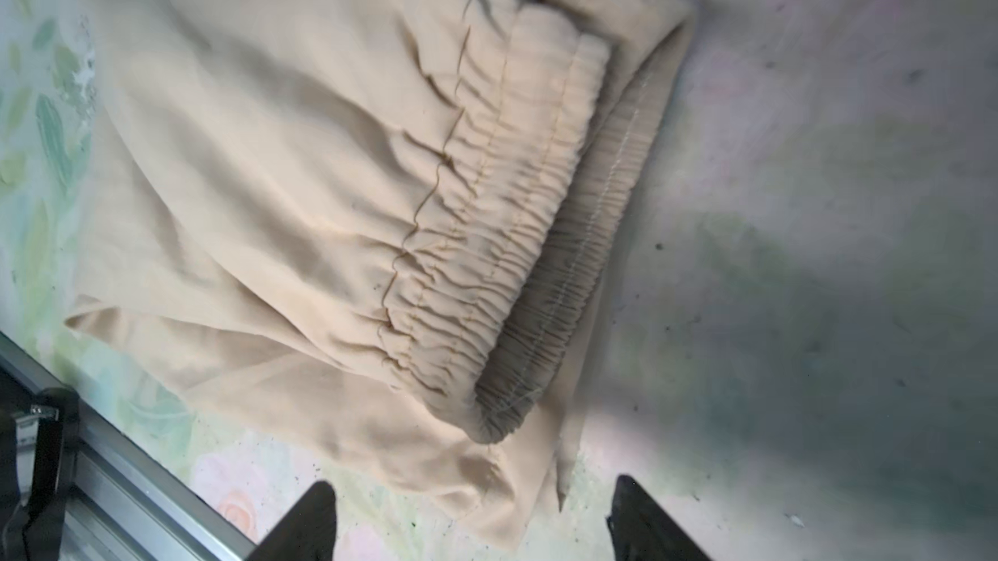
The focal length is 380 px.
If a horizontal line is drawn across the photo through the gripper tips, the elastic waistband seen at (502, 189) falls above it.
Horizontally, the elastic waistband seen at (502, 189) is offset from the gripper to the right.
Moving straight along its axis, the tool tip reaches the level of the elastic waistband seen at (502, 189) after 2 inches.
